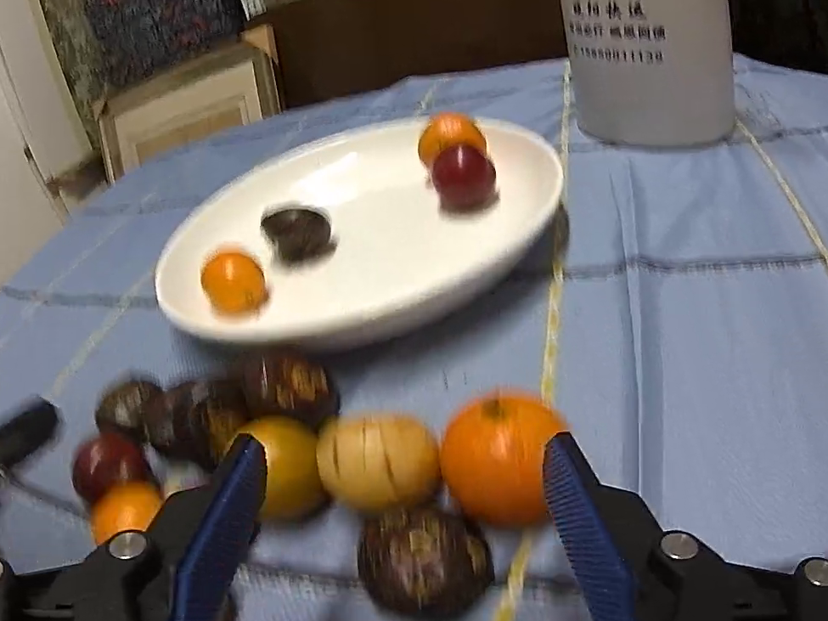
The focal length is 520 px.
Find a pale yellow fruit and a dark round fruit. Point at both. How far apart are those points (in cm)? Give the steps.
Pale yellow fruit: pixel (377, 460), depth ≈ 15.9 cm
Dark round fruit: pixel (425, 556), depth ≈ 14.1 cm
Offset in the image plane ≈ 2.9 cm
Depth offset = 15.9 − 14.1 = 1.8 cm
Straight-line distance = √(offset in the image plane² + depth offset²) = √(2.9² + 1.8²) = 3.4 cm
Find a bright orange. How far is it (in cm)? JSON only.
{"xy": [502, 455], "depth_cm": 14.9}
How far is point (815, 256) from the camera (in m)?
0.216
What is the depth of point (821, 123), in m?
0.307
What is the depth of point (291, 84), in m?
1.188
